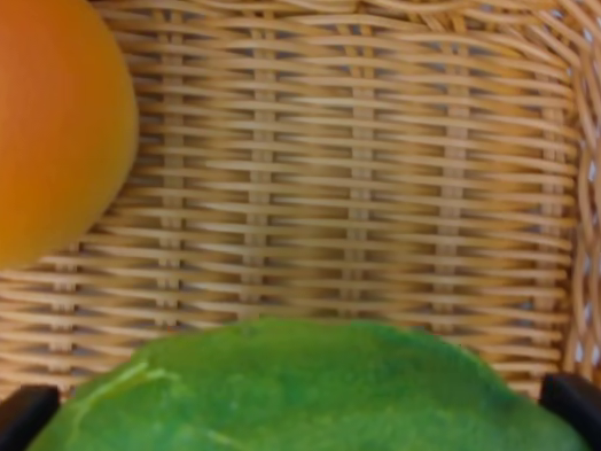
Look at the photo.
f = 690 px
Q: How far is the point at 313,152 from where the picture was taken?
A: 18.3 cm.
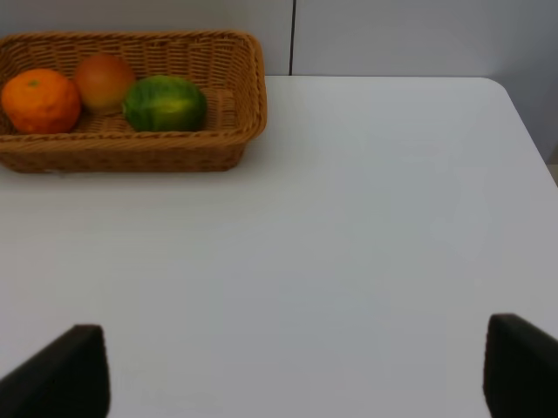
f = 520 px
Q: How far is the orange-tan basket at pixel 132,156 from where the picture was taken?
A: 50.8 cm.
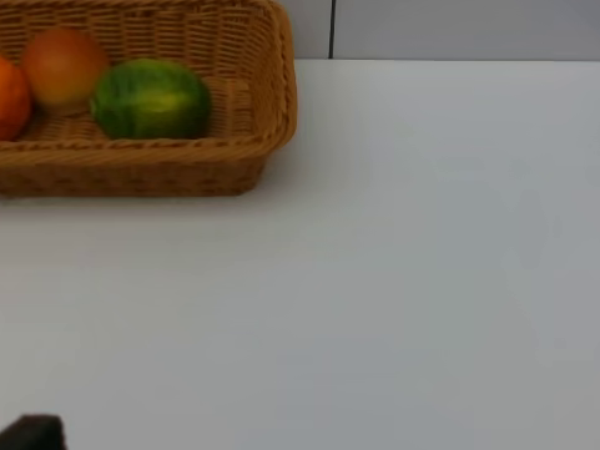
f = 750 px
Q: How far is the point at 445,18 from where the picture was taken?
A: 66.0 cm.
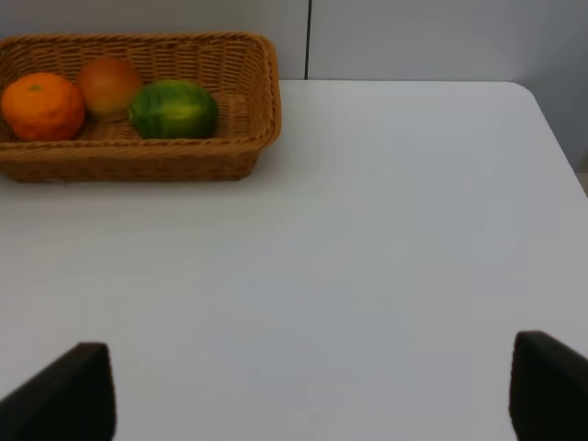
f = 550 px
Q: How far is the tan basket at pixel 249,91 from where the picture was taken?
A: 62.4 cm.
